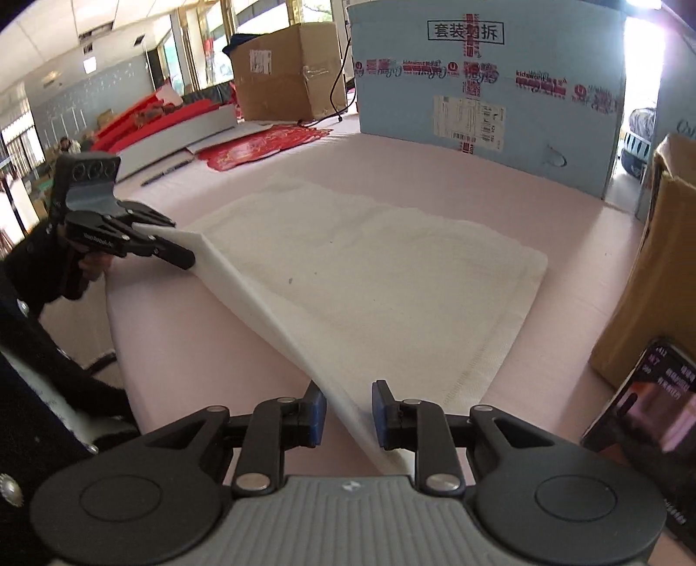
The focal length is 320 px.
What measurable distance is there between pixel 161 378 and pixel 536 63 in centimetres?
54.3

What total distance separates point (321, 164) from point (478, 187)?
245mm

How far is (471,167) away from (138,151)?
83.7 cm

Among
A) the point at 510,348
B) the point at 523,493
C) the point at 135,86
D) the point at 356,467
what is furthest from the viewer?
the point at 135,86

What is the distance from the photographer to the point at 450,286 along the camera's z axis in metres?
0.241

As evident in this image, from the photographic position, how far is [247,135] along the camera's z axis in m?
0.710

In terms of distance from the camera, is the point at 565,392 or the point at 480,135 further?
the point at 480,135

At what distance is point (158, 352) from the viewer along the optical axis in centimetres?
22.3

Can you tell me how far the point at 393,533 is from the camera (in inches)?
1.69

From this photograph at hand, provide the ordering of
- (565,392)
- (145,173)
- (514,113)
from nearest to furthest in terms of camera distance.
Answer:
(565,392)
(514,113)
(145,173)

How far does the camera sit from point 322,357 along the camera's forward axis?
0.205m

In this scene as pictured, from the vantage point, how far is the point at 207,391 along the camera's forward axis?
0.637 feet

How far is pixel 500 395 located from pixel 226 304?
21.3 centimetres

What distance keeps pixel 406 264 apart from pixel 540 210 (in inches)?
7.69

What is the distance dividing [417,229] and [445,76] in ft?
1.030

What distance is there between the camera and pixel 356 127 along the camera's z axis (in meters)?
0.641

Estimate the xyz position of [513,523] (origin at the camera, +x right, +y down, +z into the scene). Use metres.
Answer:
(0.028, 0.038, 0.042)

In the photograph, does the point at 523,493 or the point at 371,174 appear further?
the point at 371,174

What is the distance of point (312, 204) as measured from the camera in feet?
1.199

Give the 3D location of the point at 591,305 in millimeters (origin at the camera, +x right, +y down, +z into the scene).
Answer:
(194, -1, 208)

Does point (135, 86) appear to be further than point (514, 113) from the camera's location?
Yes

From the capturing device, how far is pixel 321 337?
217 millimetres

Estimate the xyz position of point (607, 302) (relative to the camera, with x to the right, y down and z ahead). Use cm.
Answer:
(21.5, -0.4, 20.8)
